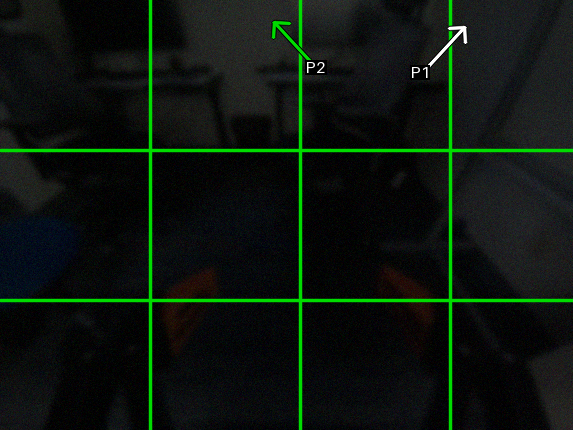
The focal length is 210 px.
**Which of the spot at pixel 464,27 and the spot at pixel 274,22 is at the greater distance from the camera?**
The spot at pixel 274,22

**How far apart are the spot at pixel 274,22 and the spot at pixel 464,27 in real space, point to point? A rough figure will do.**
4 ft

